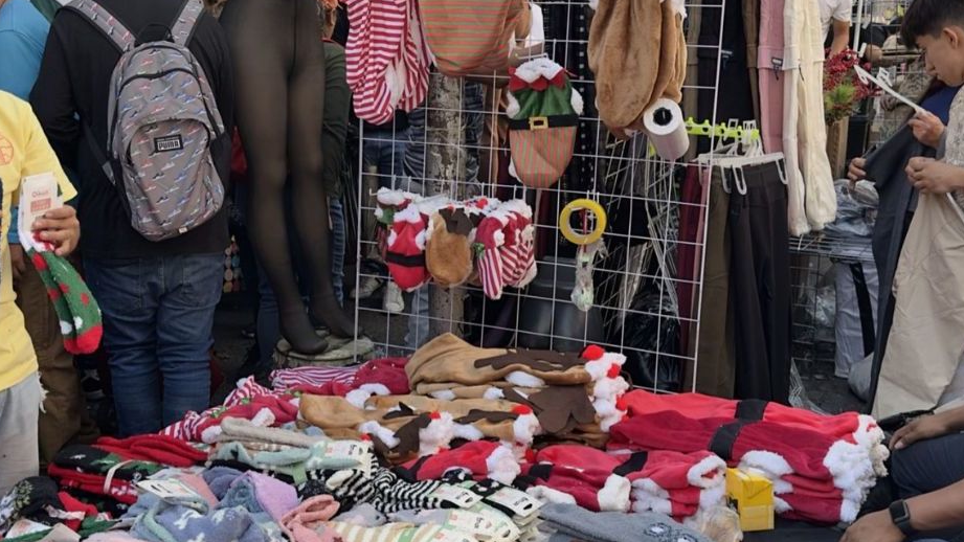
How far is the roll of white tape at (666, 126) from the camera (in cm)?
354.5
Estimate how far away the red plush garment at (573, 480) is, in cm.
275.0
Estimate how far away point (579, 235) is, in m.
3.85
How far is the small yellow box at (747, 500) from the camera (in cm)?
273.4
